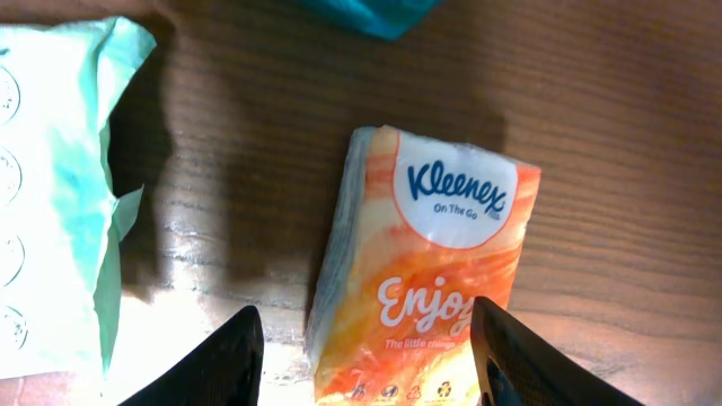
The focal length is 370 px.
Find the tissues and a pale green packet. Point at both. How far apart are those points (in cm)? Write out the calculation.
Tissues: at (434, 281), depth ≈ 9.1 cm
Pale green packet: at (56, 193), depth ≈ 7.4 cm
Difference in the image plane ≈ 8.4 cm
Depth difference = 9.1 − 7.4 = 1.7 cm
Straight-line distance = √(difference in the image plane² + depth difference²) = √(8.4² + 1.7²) = 8.6 cm
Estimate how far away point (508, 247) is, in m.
0.10
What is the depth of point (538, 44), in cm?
12.4
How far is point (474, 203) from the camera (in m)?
0.09
